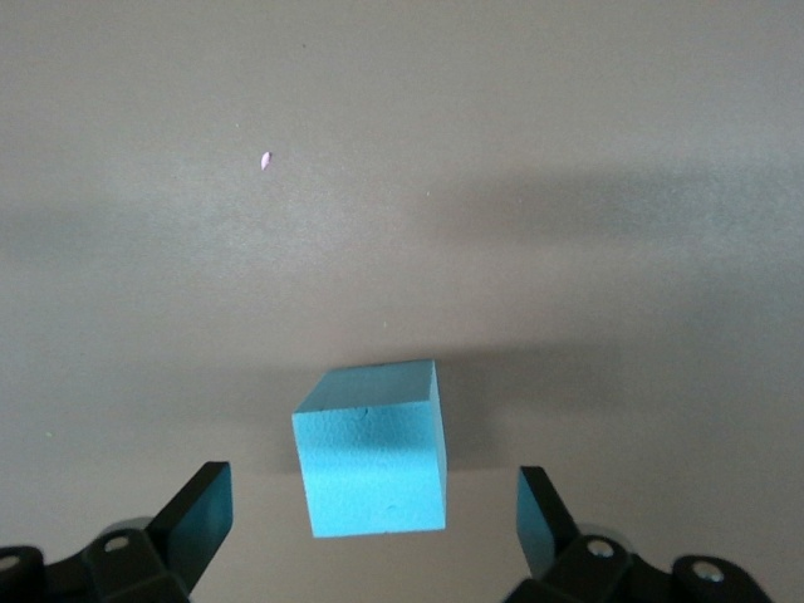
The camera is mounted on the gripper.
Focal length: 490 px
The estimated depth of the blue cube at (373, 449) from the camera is 8.2 in.
